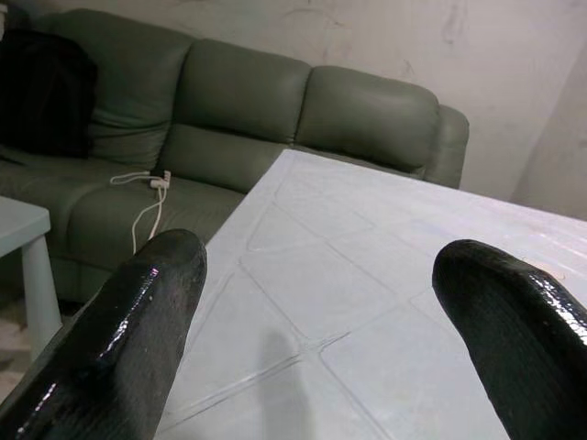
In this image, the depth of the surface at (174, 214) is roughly 101.5 centimeters.
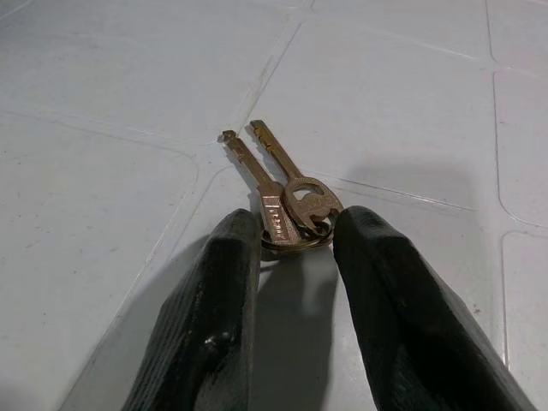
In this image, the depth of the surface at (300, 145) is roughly 13.2 centimeters.
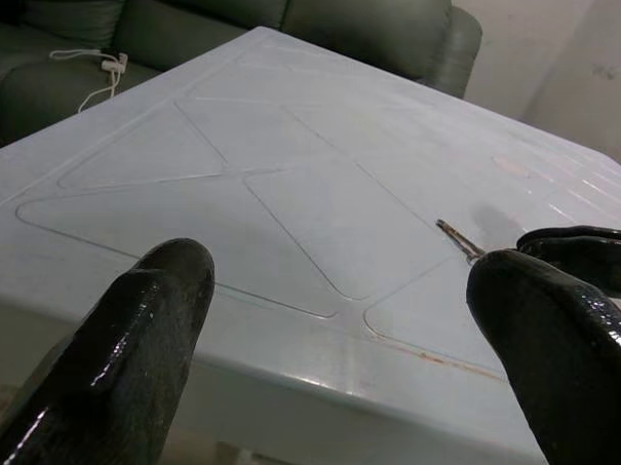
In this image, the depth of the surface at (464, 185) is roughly 38.5 centimeters.
